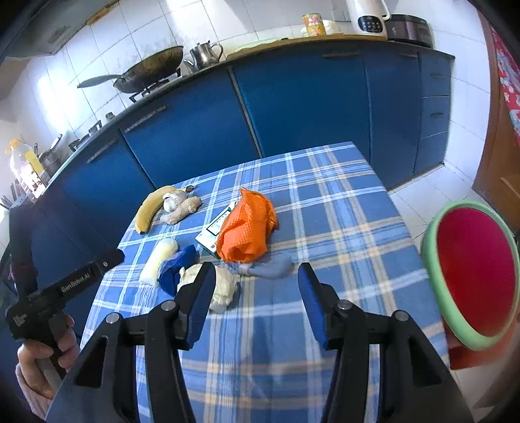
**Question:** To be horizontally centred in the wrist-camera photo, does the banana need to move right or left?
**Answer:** right

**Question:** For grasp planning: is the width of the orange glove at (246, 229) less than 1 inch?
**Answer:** no

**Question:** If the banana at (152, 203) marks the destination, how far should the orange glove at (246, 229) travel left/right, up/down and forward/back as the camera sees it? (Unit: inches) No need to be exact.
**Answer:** left by 9 inches, up by 2 inches and forward by 8 inches

